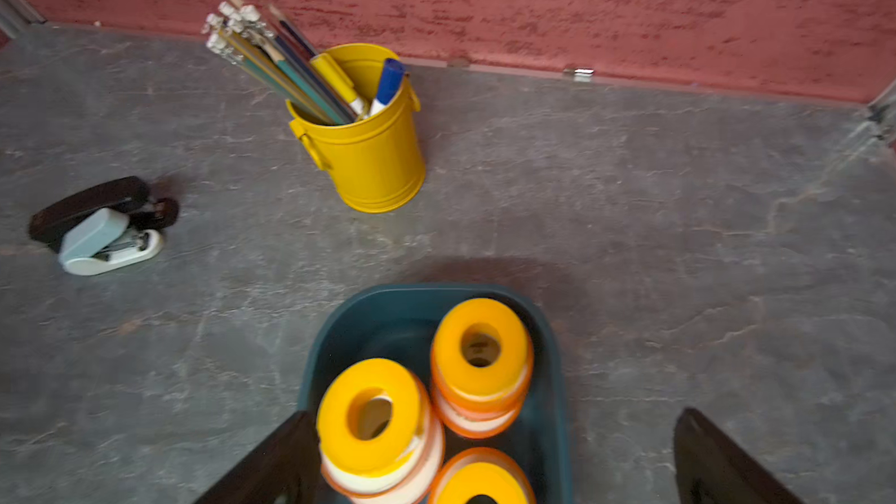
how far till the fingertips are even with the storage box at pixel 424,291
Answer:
16.0cm
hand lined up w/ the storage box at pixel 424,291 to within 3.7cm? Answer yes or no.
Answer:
No
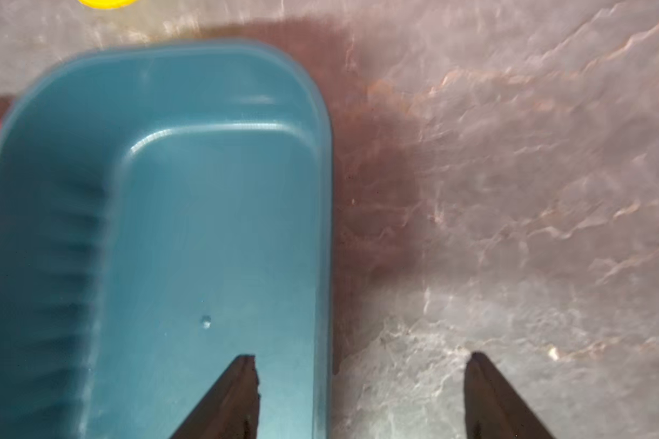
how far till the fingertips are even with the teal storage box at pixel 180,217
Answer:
11.8cm
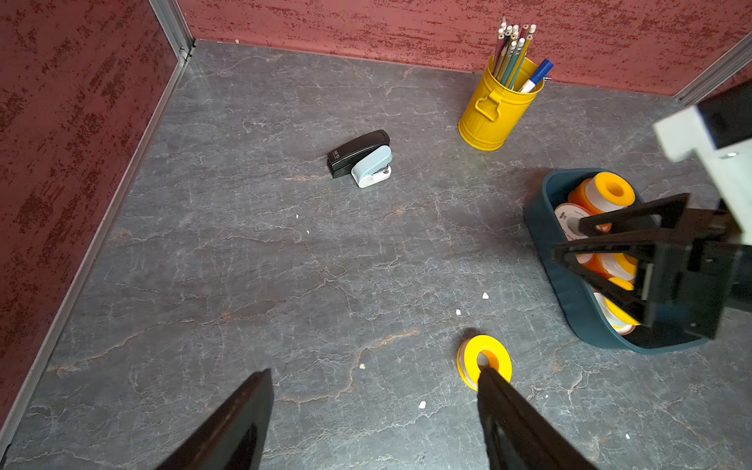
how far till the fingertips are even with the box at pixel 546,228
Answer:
27.6cm
